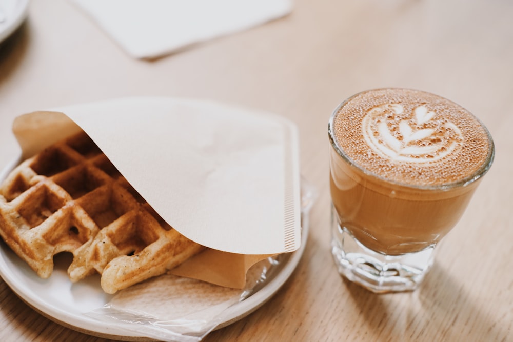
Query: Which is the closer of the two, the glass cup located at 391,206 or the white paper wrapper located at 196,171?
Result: In this photo, of the glass cup located at 391,206 and the white paper wrapper located at 196,171, the one closer to the camera is the glass cup.
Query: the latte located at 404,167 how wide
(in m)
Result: Side to side, the width of the latte located at 404,167 is about 0.078 meters.
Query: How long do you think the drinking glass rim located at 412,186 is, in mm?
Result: In real life, the drinking glass rim located at 412,186 is about 77 millimeters long.
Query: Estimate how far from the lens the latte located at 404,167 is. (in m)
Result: Measured from the camera, the latte located at 404,167 is 0.341 meters away.
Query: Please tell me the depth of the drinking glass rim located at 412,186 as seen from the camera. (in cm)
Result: From the lens, the drinking glass rim located at 412,186 is about 32.6 centimeters away.
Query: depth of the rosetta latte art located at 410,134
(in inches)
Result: The depth of the rosetta latte art located at 410,134 is 14.2 inches.
